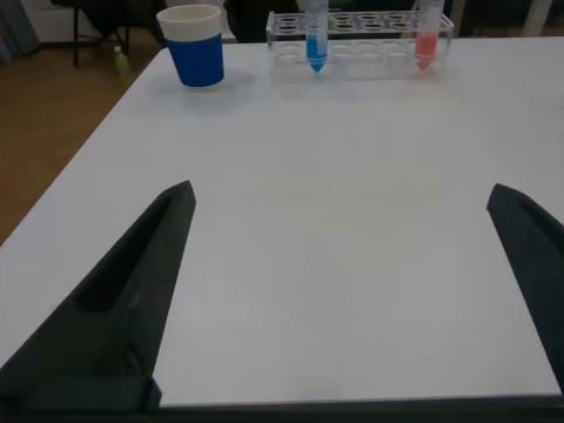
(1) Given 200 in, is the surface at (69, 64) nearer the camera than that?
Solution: Yes.
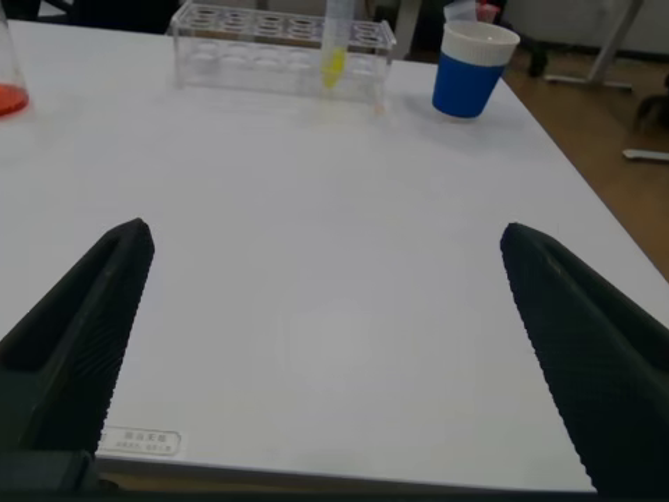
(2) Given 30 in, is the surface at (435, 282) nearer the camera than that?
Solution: Yes.
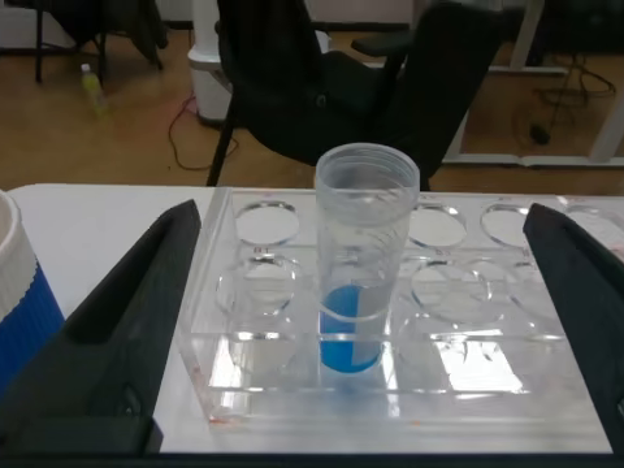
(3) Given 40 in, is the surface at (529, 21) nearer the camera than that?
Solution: No.
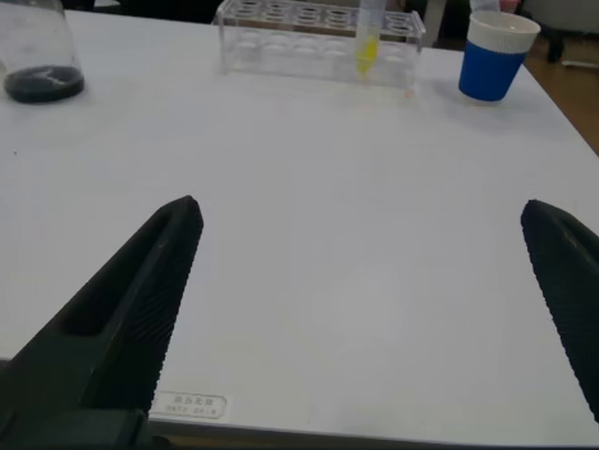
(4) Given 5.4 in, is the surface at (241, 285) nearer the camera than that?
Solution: No.
